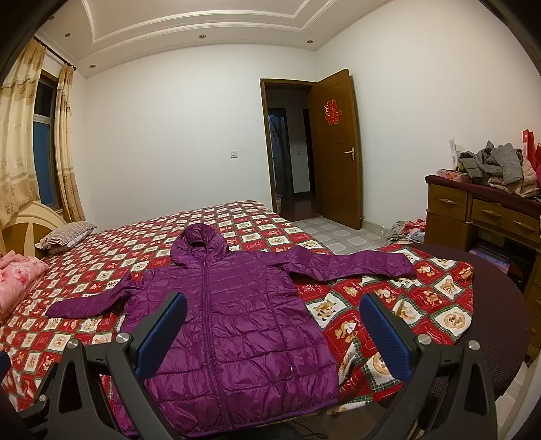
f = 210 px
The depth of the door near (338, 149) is 2.58 meters.
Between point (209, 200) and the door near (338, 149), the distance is 1.85 meters.
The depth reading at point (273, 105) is 3.18 meters.
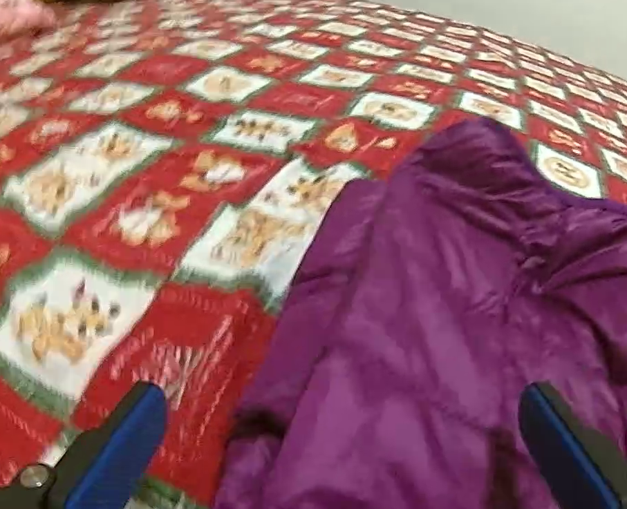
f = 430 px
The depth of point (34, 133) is 0.35 meters.
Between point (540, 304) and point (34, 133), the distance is 0.45 meters.
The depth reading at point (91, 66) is 0.52 meters.
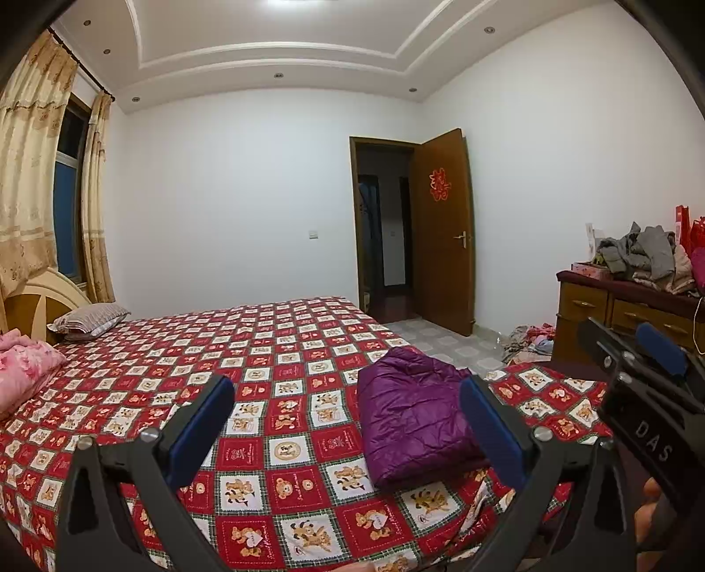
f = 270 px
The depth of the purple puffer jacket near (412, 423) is 0.44 meters.
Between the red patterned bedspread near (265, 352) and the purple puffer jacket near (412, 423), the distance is 0.68 meters.
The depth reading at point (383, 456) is 0.39 meters.
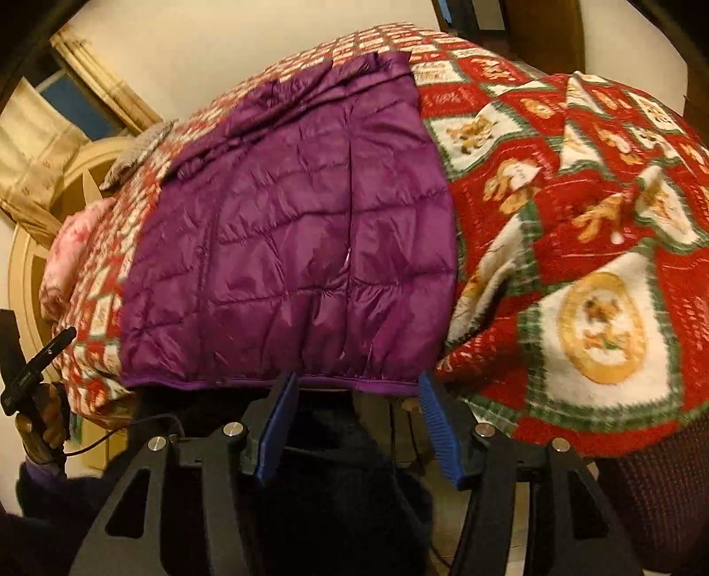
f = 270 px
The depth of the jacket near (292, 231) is 0.21 meters.
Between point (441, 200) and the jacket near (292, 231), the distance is 0.12 meters.
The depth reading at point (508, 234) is 0.14 meters.
